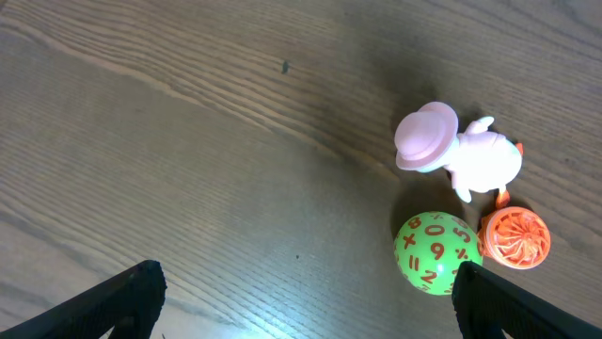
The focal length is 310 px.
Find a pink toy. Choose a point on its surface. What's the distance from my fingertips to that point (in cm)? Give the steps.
Where the fingertips would meet: pixel (299, 277), depth ≈ 9.5 cm
Pink toy: pixel (482, 158), depth ≈ 25.7 cm
Forward = object depth - fingertip depth = 25.7 - 9.5 = 16.2 cm
Right of the fingertips ≈ 15.3 cm
Down from the fingertips ≈ -4.3 cm
Total distance = √(forward² + right² + down²) = √(16.2² + 15.3² + (-4.3)²) = 22.7 cm
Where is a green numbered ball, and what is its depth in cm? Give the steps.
Pixel: (435, 239)
Edge pixels: (406, 278), (465, 222)
Apparent size = √((465 - 406)² + (278 - 222)²) = 81 px
Real size ≈ 6.3 cm
Depth = focal length × real size / apparent size = 310 × 6.3 / 81 = 24.1 cm
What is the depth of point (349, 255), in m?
0.289
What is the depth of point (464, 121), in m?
0.306
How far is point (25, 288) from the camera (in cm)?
30.3
